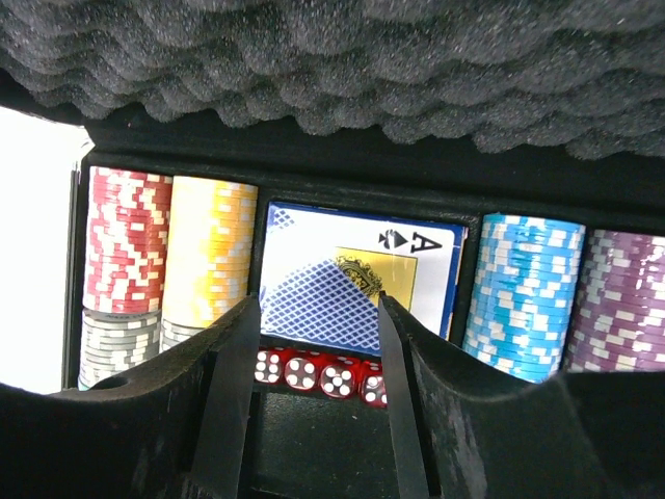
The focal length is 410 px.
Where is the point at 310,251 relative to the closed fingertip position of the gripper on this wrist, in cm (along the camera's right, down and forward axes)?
(-0.6, -2.0, 4.3)

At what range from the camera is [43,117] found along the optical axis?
18.0 cm

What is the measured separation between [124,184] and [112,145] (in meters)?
0.023

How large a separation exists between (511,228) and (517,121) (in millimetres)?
48

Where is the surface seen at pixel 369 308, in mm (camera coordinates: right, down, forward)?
(16, 26, 190)

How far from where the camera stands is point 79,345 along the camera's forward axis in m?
0.216

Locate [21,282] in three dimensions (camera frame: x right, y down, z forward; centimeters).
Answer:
(-19.8, 1.9, 25.5)

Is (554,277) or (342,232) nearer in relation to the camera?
(554,277)

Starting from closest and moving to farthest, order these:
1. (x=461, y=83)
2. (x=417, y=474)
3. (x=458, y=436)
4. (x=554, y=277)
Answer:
(x=458, y=436) → (x=417, y=474) → (x=461, y=83) → (x=554, y=277)

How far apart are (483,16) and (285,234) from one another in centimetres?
13.2

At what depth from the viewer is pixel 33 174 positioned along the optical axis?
0.247m

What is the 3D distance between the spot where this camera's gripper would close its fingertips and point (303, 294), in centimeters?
4.6

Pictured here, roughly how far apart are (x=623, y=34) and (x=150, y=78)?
132 mm

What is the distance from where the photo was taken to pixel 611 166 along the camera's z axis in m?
0.154

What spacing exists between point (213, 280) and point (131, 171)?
0.066 metres

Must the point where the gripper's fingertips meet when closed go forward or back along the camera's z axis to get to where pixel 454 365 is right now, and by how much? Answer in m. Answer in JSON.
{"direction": "back", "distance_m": 0.065}

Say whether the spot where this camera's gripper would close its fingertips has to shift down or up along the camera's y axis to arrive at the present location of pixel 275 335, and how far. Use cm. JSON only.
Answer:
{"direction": "down", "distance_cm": 2.1}

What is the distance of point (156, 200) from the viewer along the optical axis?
19.3cm

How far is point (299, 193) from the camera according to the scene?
0.632 ft

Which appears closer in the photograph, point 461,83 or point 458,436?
point 458,436

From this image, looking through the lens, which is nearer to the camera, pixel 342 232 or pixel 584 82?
pixel 584 82

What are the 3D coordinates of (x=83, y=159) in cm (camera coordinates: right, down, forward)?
(-12.4, -4.5, 20.0)

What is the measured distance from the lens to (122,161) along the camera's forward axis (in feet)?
0.624

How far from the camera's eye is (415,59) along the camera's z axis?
0.096 m

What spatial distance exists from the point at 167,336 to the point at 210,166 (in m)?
0.081

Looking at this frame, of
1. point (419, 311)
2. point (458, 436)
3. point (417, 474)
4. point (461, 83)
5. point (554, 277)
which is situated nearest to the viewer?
point (458, 436)

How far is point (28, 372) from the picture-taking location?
25.9 cm
